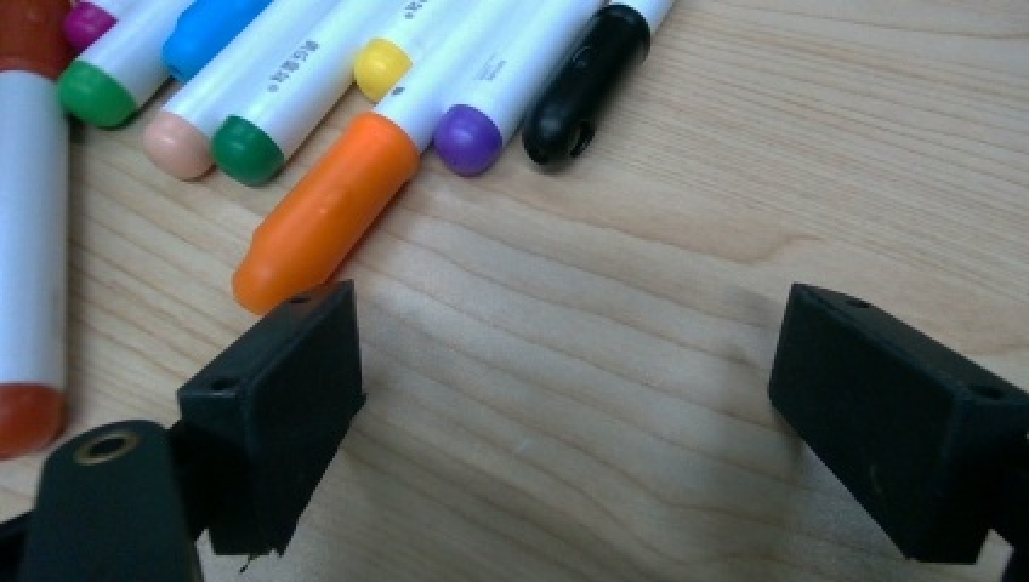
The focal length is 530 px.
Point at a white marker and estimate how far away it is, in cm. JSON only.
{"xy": [481, 122], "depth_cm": 11.9}
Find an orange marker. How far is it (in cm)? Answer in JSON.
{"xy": [316, 224], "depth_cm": 10.5}
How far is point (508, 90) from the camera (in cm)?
12.3
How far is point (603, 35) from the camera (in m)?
0.127
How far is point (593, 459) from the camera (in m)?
0.098
